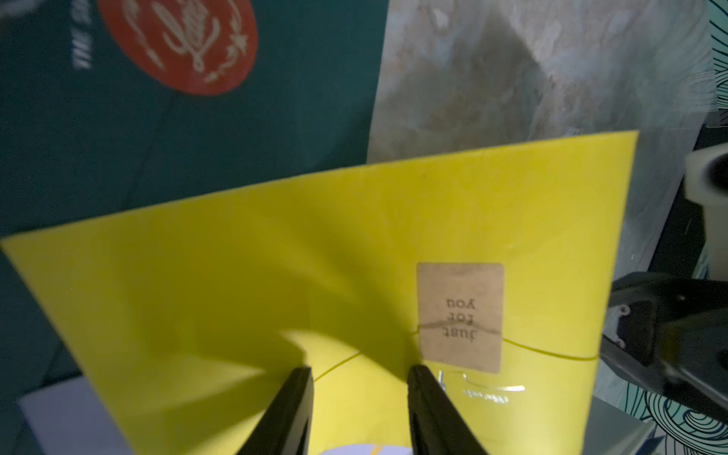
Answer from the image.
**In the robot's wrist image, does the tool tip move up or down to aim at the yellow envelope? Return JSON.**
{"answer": "up"}

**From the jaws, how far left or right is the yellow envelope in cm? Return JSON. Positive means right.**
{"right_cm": -5.4}

